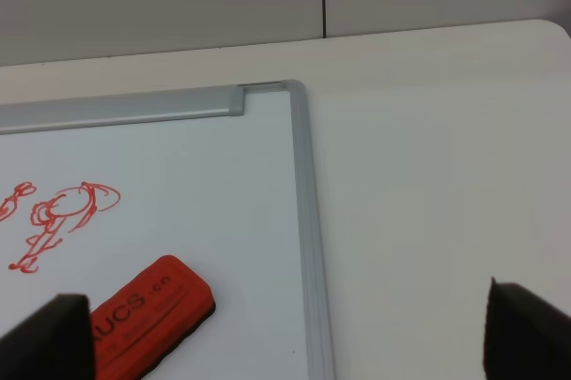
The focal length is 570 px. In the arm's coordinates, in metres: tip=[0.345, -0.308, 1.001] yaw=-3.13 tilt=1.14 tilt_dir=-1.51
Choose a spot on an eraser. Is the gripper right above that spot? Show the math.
Eraser: pixel (138, 322)
Spot straight below the gripper: below the picture
Error right in the picture ≈ -0.116 m
Error up in the picture ≈ 0.139 m
Picture right, in the arm's axes = (cos(yaw), sin(yaw)) = (cos(-3.13), sin(-3.13)) = (-1.000, -0.012)
Picture up, in the arm's axes = (-sin(yaw), cos(yaw)) = (0.012, -1.000)
Move = error right × picture right + error up × picture up = -0.116 × (-1.000, -0.012) + 0.139 × (0.012, -1.000) = (0.118, -0.138) m
New position = tip + move = (0.345, -0.308) + (0.118, -0.138) = (0.463, -0.446) m
Distance to move = √(0.118² + (-0.138)²) = 0.182 m
Lined up (within 0.02 m)? 0.182 ≥ 0.02, so no
